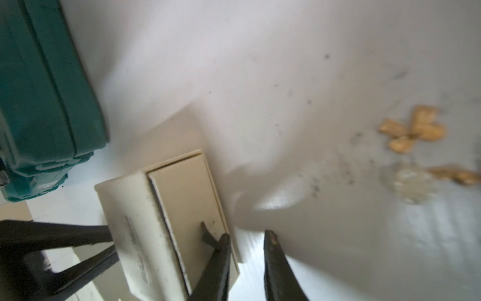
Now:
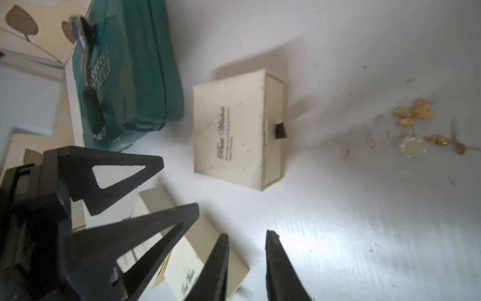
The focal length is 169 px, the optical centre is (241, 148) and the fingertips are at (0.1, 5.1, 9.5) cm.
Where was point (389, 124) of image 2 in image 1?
[374, 147]
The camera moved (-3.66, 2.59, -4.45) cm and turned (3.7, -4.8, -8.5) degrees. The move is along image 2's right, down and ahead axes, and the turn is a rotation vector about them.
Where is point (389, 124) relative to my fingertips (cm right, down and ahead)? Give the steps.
In image 1: (374, 147)
Lens distortion: small
Without the rotation = (374, 147) rotated by (-3.7, 4.8, 8.5) degrees = (397, 181)
Shift in y = 181 − 124 = 57 px
Pixels from centre = 181 − 148 = 33 px
Depth = (focal length × move down − pixels from centre × move ahead) / shift = (169 × 2.59 − 33 × (-4.45)) / 57 = (437.71 − (-146.85)) / 57 = 584.56 / 57 = 10.3 cm
Right of the camera = (x − centre x) × depth / focal length = (389 − 241) × 10.3 / 169 = 9.0 cm
Down from the camera = (y − centre y) × depth / focal length = (124 − 148) × 10.3 / 169 = -1.5 cm
Offset = (right, down, depth) − fingertips = (9.0, -1.5, 10.3) − (0.1, 5.1, 9.5) = (8.9, -6.6, 0.8) cm
Between the fingers? no
